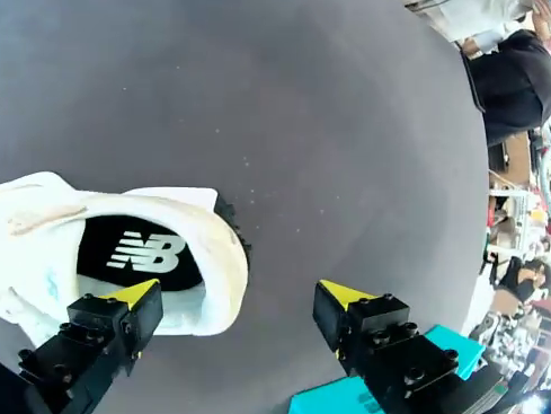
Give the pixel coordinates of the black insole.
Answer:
(136, 255)

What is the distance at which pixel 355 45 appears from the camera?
0.25 m

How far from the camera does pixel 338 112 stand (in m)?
0.24

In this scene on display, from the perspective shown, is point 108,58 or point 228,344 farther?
point 228,344

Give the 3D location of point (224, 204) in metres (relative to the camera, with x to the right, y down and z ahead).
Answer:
(-0.044, -0.002, 0.204)

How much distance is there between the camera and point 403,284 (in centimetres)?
31.2

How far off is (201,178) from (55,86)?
0.584 ft

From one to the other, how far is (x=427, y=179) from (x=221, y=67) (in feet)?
1.06

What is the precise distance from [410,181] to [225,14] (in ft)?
1.01

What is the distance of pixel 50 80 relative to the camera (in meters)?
0.12

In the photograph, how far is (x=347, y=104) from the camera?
244 mm

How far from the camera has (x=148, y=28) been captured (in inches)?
6.19

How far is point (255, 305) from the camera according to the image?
0.23 m

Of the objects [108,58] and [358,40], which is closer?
[108,58]

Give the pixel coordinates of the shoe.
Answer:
(28, 243)

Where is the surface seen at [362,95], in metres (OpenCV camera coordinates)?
(0.109, -0.131, 0.253)

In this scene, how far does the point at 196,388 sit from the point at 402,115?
0.44 meters

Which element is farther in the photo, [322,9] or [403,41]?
[403,41]

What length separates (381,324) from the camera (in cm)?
7.1
